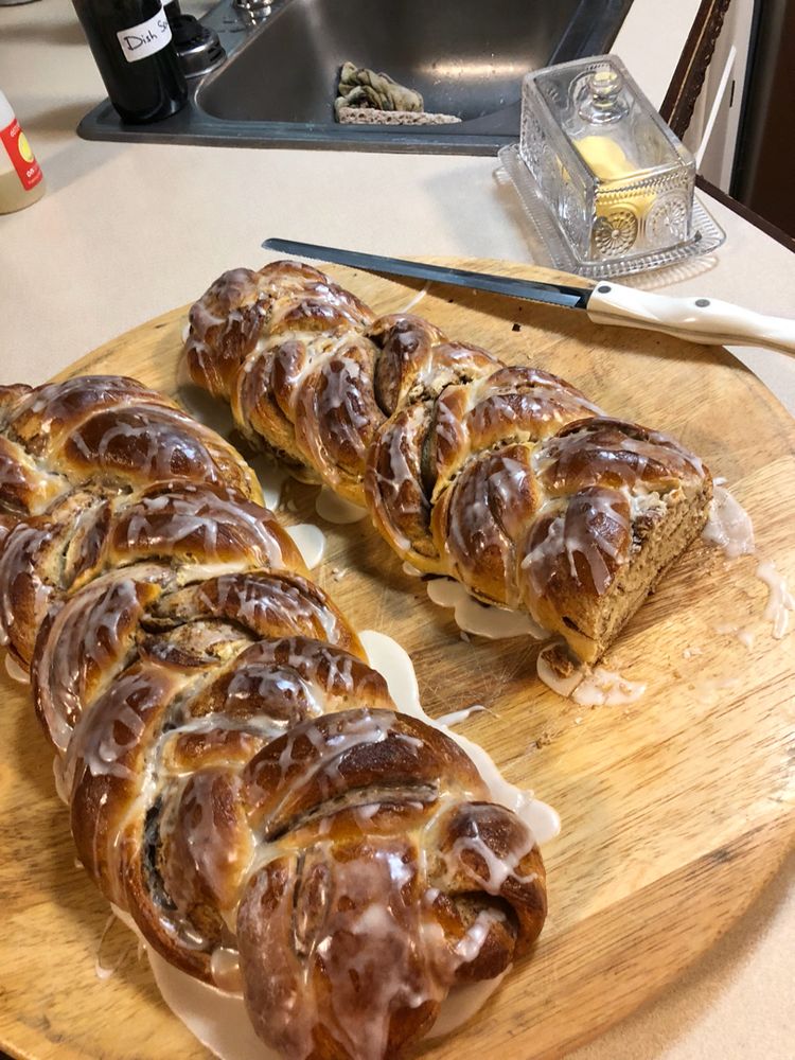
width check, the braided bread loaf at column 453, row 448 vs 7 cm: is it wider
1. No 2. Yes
2. Yes

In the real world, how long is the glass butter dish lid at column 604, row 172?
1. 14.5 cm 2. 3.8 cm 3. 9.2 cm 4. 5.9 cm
1. 14.5 cm

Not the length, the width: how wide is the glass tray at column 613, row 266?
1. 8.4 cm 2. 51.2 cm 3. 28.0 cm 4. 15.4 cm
1. 8.4 cm

